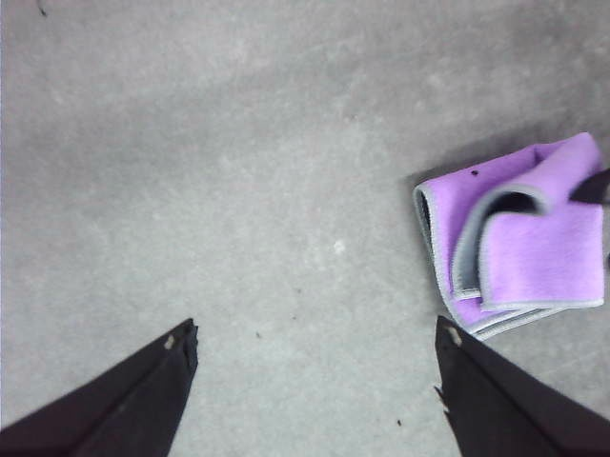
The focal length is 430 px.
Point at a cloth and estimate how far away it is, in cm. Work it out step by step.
Pixel: (516, 248)
Edges: (501, 157), (546, 315)
Size in the image = √((546 - 501)² + (315 - 157)²) = 164 px
Real size ≈ 12.9 cm
Distance from the camera = focal length · real size / size in the image = 430 · 12.9 / 164 = 33.8 cm
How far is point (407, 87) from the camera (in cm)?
32.9
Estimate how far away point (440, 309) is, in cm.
33.3
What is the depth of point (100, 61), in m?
0.296
